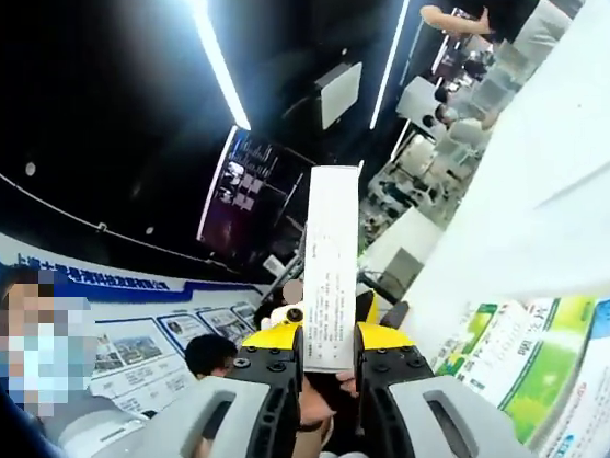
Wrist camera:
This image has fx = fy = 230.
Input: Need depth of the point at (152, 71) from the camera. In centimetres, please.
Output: 123.3
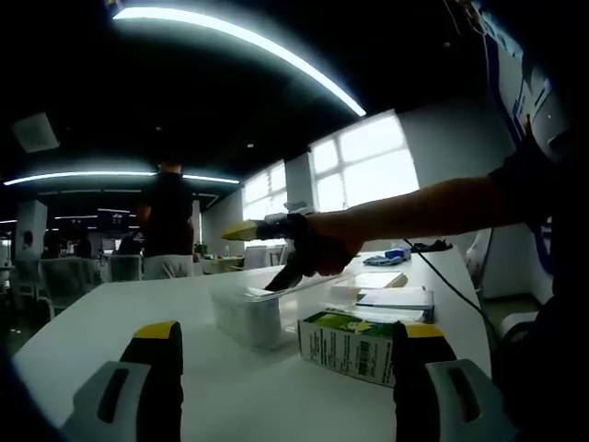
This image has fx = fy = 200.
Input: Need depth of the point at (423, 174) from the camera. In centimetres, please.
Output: 176.8
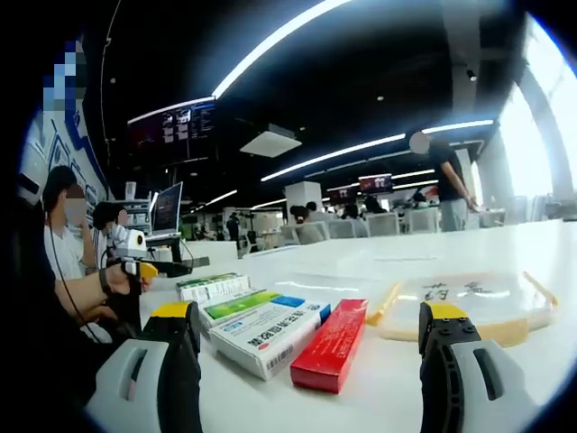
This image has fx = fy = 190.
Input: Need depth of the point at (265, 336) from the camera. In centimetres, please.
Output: 15.2
